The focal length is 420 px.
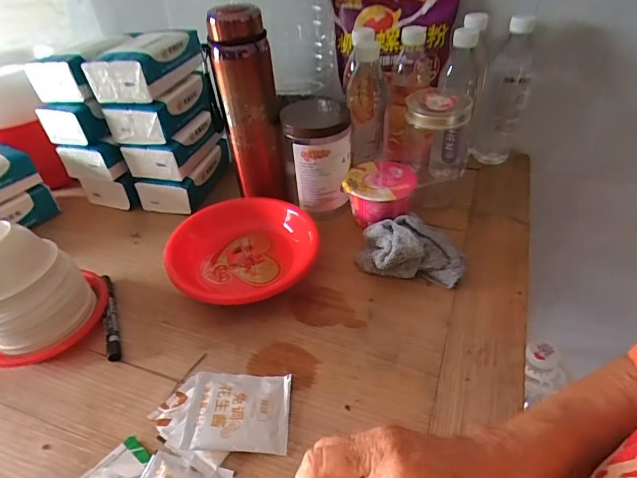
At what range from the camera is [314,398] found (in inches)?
16.70

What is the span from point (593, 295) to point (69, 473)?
0.982 meters

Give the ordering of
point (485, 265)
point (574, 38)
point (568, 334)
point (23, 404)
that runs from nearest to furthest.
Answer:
point (23, 404) → point (485, 265) → point (574, 38) → point (568, 334)

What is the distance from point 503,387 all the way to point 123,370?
39.9 cm

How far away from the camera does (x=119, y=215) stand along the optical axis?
0.677 m

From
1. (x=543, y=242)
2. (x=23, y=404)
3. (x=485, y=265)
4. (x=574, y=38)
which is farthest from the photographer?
(x=543, y=242)

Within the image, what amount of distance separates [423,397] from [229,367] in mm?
206

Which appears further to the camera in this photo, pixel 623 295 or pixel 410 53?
pixel 623 295

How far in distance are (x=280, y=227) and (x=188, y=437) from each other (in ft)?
0.947

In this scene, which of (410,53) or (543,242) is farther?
(543,242)

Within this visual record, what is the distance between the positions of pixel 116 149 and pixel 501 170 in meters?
0.618

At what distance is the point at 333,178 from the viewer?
1.949 ft

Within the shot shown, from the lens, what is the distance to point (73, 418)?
0.422 m

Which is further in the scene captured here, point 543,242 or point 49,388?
point 543,242

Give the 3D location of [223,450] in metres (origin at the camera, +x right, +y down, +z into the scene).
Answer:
(-0.086, 0.191, 0.381)

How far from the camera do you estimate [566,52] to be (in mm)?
625

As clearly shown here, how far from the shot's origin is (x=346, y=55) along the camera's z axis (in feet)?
2.270

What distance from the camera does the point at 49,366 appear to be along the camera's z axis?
1.534 feet

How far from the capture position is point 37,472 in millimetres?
384

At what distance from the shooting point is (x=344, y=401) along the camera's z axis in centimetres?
41.9

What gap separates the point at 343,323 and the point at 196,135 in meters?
0.364

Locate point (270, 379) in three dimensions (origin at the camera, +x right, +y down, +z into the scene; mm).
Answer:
(-50, 146, 436)

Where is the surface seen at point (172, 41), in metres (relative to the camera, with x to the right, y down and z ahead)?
(-0.208, -0.281, 0.605)
